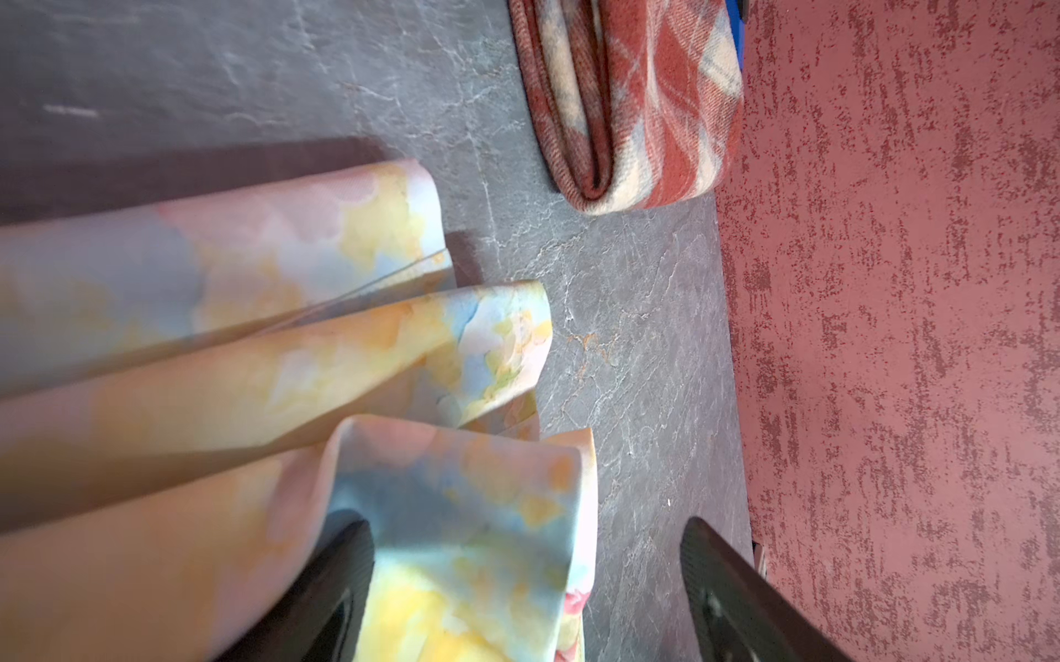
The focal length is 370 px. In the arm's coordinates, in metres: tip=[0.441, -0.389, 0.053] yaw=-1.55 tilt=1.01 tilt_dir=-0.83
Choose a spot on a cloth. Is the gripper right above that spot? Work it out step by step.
Cloth: pixel (631, 67)
Spot straight below the gripper: (425, 509)
Error right in the picture ≈ 0.059 m
Error up in the picture ≈ 0.159 m
Picture right, in the arm's axes = (cos(yaw), sin(yaw)) = (cos(-1.55), sin(-1.55)) = (0.021, -1.000)
Picture up, in the arm's axes = (-sin(yaw), cos(yaw)) = (1.000, 0.021)
Move = error right × picture right + error up × picture up = 0.059 × (0.021, -1.000) + 0.159 × (1.000, 0.021) = (0.160, -0.056) m
Target = tip + move = (0.441, -0.389) + (0.160, -0.056) = (0.601, -0.445) m
Distance to move = √(0.160² + (-0.056)²) = 0.170 m
Lined up (within 0.02 m)? 0.170 ≥ 0.02, so no
